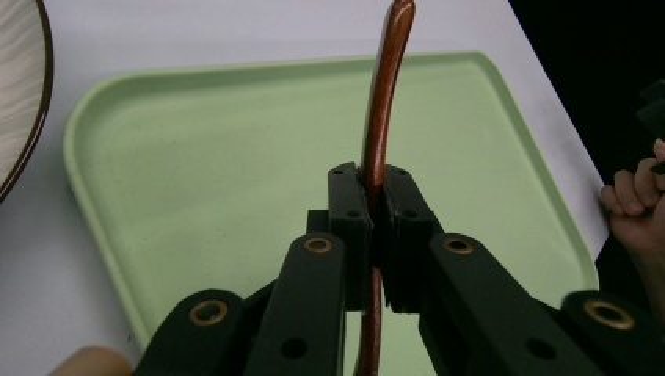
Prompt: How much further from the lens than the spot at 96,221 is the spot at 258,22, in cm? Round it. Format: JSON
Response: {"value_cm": 9}

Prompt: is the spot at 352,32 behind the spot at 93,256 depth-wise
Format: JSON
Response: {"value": true}

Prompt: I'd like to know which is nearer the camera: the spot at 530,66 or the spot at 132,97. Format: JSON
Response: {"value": "spot at 132,97"}

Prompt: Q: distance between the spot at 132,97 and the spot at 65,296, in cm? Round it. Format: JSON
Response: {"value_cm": 8}

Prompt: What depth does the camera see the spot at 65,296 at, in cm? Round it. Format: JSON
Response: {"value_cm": 11}

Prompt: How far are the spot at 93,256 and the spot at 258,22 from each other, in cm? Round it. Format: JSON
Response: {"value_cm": 15}

